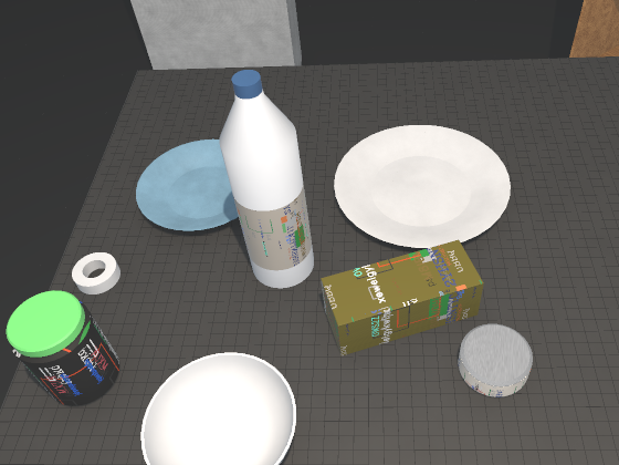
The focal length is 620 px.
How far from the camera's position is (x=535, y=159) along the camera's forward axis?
3.232ft

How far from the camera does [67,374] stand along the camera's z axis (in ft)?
2.361

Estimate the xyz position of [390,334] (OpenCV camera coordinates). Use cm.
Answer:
(10.2, 12.9, 78.0)

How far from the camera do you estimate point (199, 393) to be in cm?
74.9

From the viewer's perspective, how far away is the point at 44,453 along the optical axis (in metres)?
0.740

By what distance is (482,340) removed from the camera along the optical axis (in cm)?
74.0

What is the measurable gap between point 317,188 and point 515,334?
39.2 centimetres

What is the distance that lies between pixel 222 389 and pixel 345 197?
344mm

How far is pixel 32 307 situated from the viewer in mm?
720

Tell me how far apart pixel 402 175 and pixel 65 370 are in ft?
1.822

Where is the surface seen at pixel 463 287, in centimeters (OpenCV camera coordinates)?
(18.8, 6.7, 75.0)

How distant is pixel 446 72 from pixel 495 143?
0.213m

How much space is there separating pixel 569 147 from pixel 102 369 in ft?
2.533

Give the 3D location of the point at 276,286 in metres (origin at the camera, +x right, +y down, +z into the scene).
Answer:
(-0.044, 0.074, 0.862)

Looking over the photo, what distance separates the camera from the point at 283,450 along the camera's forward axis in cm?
67.8

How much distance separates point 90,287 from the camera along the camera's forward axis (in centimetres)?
87.6

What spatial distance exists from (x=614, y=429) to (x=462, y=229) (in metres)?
0.327

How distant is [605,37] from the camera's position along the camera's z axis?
1535 millimetres

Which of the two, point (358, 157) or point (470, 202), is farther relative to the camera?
point (358, 157)
